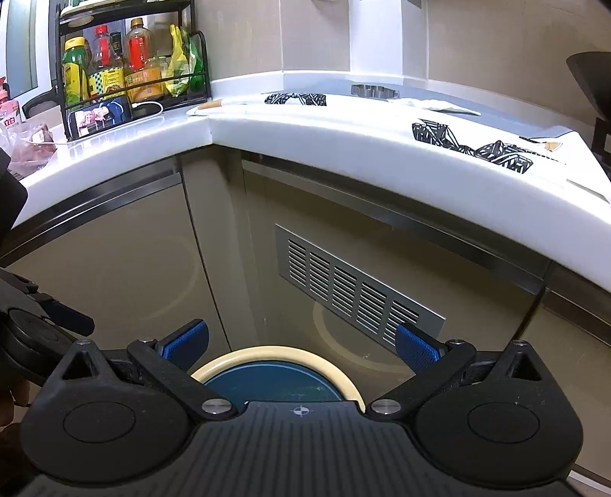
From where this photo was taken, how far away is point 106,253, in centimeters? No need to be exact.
32 centimetres
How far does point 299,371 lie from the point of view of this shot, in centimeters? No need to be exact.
42 centimetres
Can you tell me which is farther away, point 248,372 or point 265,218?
point 248,372
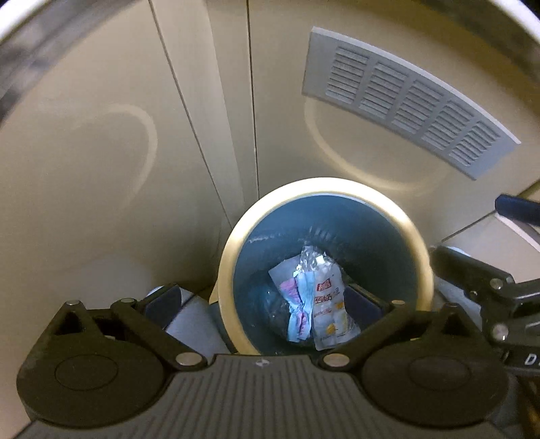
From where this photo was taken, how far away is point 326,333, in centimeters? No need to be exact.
45 centimetres
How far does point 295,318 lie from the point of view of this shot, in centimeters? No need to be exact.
48 centimetres
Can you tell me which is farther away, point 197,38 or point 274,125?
point 274,125
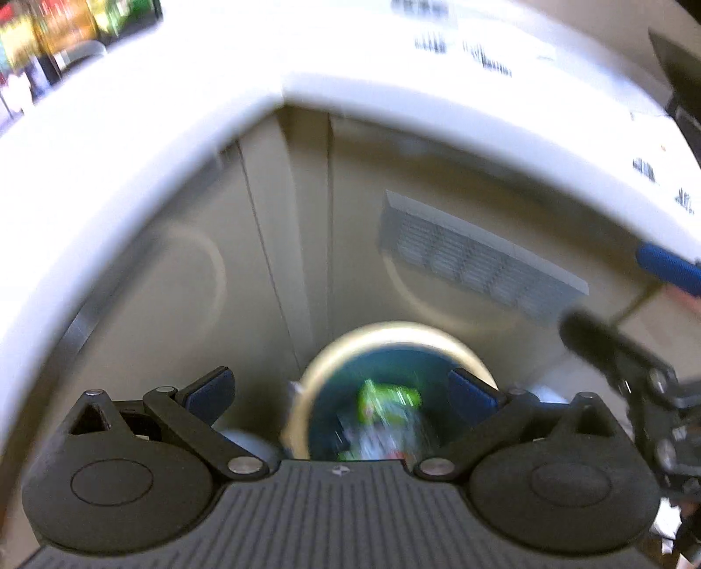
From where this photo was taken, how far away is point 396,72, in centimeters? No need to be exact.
18 centimetres
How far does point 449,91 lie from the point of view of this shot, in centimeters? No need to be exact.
18 centimetres
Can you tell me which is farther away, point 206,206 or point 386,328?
point 386,328
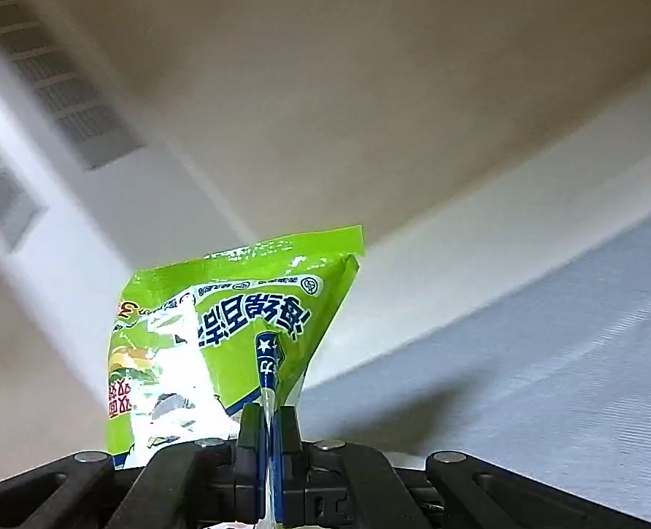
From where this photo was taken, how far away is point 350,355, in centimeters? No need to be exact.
50 centimetres
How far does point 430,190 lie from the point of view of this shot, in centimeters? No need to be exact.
45 centimetres
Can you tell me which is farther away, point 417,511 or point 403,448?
point 403,448
